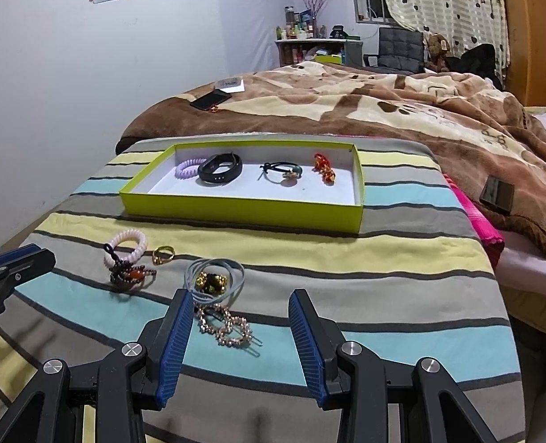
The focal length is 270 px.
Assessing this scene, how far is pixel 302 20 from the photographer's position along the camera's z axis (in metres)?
2.27

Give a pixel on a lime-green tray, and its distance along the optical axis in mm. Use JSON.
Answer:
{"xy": [240, 213], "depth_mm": 270}

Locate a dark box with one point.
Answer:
(498,195)

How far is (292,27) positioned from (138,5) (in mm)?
1603

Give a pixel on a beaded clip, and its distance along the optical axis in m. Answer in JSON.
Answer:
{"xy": [225, 325], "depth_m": 0.187}

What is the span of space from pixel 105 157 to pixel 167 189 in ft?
4.59

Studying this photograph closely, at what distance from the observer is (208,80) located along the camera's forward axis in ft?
5.98

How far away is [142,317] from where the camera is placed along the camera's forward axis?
191mm

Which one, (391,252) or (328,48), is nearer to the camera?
(391,252)

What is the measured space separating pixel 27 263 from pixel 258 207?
0.683 ft

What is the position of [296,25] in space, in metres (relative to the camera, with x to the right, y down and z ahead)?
(0.305, -1.966, 2.234)

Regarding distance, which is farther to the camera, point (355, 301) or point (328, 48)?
point (328, 48)

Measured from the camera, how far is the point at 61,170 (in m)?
1.18

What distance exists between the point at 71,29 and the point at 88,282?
1583 millimetres

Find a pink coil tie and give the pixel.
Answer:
(125, 248)

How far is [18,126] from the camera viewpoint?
876 mm

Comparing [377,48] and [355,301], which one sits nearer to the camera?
[355,301]

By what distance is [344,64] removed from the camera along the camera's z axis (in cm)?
205.3

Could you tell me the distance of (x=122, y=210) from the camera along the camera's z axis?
0.32 metres

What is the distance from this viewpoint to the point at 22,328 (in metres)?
0.17

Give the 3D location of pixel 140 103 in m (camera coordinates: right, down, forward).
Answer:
(-0.809, -0.759, 1.463)

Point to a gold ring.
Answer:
(164, 255)
